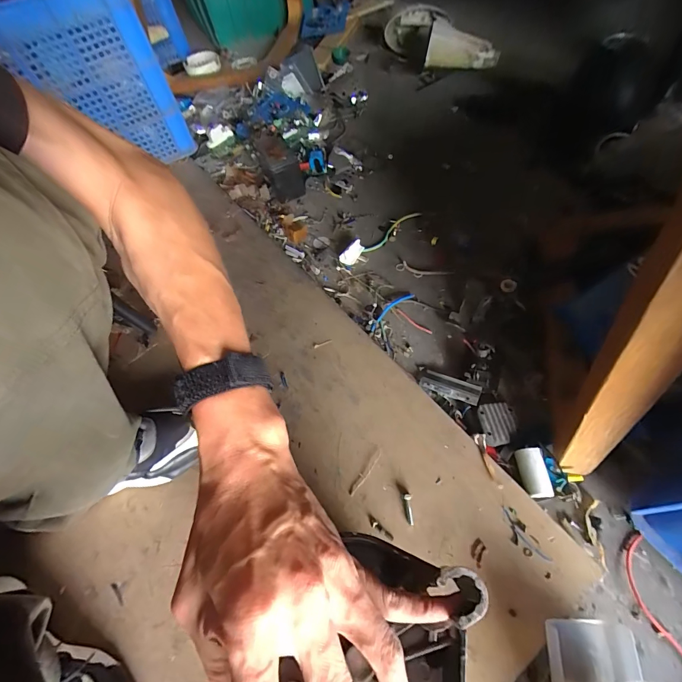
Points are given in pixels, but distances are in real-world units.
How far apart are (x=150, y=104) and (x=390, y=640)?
1.082 meters

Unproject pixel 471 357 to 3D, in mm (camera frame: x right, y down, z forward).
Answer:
(207, 26, 554)

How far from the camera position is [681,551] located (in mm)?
365

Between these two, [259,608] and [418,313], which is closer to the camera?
[259,608]

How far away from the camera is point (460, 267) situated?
648 mm

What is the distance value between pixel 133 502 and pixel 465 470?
0.451 metres

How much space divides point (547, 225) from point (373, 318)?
1.472ft

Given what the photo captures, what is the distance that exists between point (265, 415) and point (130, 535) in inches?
15.49

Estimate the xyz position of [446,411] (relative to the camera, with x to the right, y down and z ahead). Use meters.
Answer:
(0.157, 0.104, 0.518)

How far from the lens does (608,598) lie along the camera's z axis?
39.2 centimetres

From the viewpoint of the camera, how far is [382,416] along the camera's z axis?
1.667ft

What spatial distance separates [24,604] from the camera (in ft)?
1.122

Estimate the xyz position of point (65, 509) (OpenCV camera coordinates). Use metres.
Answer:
(-0.274, 0.167, 0.348)

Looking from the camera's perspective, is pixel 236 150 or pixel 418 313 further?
pixel 236 150

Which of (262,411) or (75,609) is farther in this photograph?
(75,609)

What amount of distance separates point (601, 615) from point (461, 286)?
0.479 metres

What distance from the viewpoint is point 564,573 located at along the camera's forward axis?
1.278 ft

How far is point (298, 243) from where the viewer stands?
29.40 inches

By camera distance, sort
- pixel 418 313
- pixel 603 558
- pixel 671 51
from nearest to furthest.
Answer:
1. pixel 603 558
2. pixel 418 313
3. pixel 671 51

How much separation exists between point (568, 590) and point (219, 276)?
1.581 ft

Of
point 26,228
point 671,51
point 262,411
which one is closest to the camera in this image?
point 26,228

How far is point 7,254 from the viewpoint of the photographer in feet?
0.470

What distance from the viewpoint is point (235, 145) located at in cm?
100.3
